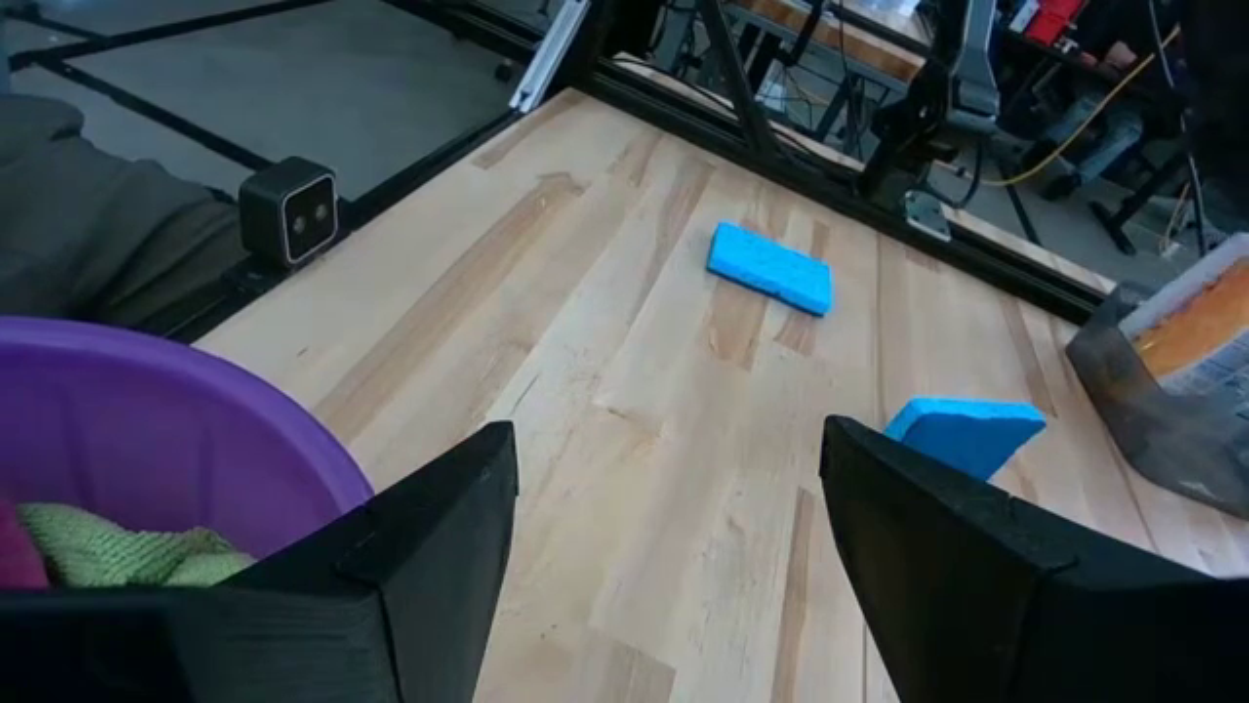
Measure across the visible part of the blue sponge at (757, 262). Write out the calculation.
Actual size ≈ 10.5 cm
Edges: (712, 244), (831, 293)
Size in pixels = √((831 - 712)² + (293 - 244)²) = 129 px
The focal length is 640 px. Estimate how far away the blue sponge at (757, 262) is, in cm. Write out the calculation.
Distance = focal length × actual size / size in pixels = 640 × 10.5 / 129 = 52.1 cm
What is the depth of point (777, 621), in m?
0.304
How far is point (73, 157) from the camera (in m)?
0.601
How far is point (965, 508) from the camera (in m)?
0.072
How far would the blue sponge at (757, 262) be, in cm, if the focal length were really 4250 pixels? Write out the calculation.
Distance = focal length × actual size / size in pixels = 4250 × 10.5 / 129 = 345.9 cm
